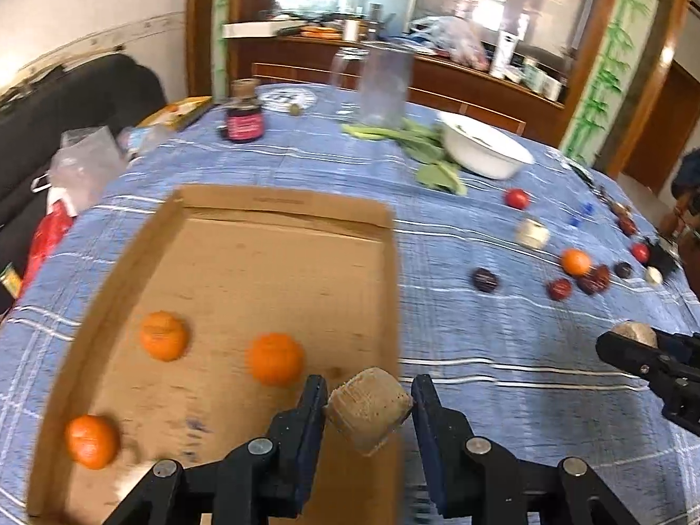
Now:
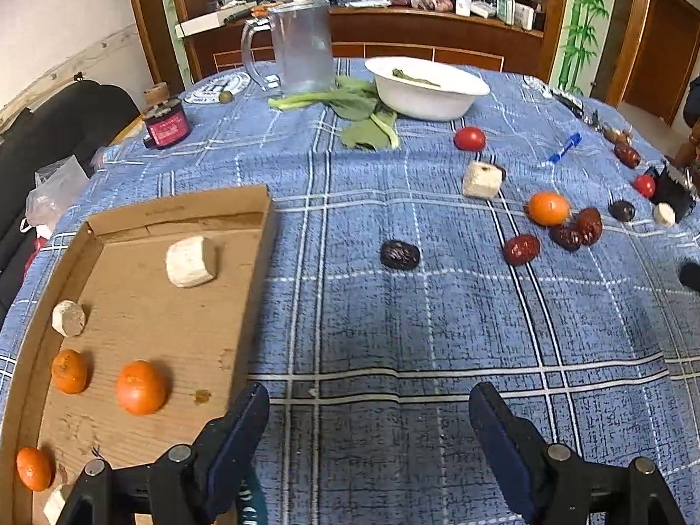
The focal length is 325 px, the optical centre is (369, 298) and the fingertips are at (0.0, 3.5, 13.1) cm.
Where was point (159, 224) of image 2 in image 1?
[261, 212]
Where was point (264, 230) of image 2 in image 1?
[385, 241]
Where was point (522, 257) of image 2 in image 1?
[561, 295]
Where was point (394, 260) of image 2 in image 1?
[481, 283]
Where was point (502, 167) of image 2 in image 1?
[541, 225]
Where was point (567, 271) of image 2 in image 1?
[588, 309]
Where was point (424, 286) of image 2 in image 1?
[501, 306]
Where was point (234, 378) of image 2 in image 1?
[380, 360]
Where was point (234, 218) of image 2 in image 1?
[344, 224]
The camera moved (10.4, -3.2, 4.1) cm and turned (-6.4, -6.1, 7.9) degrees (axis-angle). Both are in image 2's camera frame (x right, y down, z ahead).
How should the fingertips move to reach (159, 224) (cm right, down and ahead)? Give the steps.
Same point in image 1: (261, 212)
Lens distortion: too large to triangulate
Depth by eye ≈ 23.3 cm
Right of the camera ≈ -18.2 cm
Down from the camera ≈ -6.4 cm
From the fingertips = (right, down, depth) - fingertips = (-18.2, -6.4, 23.3) - (0.0, 3.5, 13.1) = (-18.2, -9.9, 10.2) cm
If I closed now, would that point be between the fingertips? no
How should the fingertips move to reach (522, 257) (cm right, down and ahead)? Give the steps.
Same point in image 1: (561, 295)
Lens distortion: too large to triangulate
Depth by eye ≈ 21.3 cm
Right of the camera ≈ 10.9 cm
Down from the camera ≈ -2.9 cm
From the fingertips = (right, down, depth) - fingertips = (10.9, -2.9, 21.3) - (0.0, 3.5, 13.1) = (10.9, -6.4, 8.2) cm
If I closed now, would that point be between the fingertips? no
